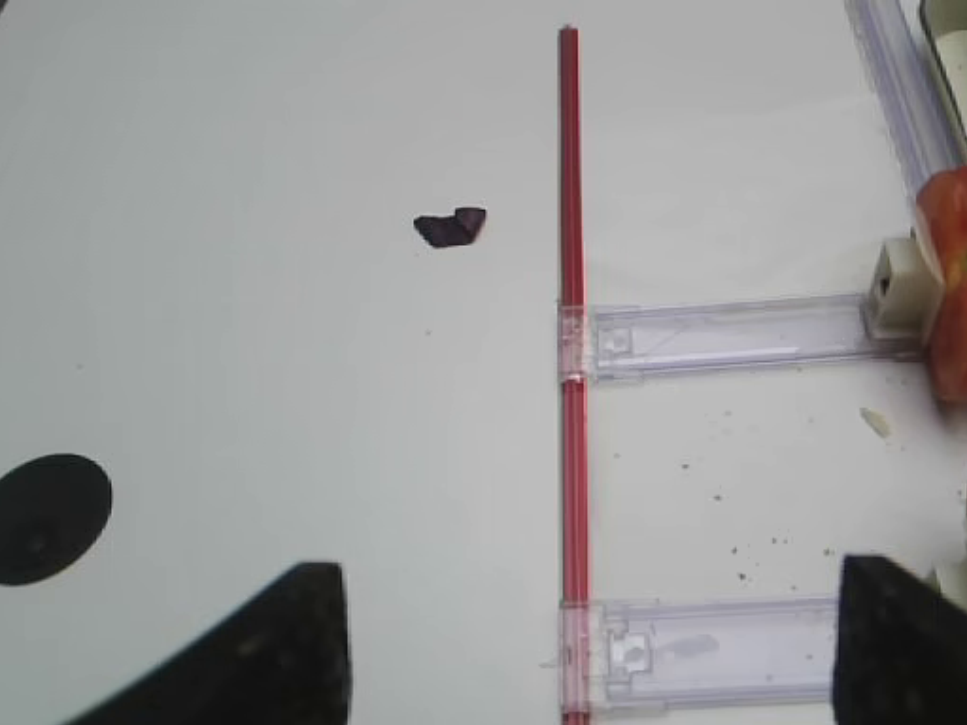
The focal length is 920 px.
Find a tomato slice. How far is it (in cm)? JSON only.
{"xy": [958, 350], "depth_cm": 34.4}
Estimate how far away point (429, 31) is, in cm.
54.5
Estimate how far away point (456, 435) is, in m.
0.390
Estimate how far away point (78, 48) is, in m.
0.570
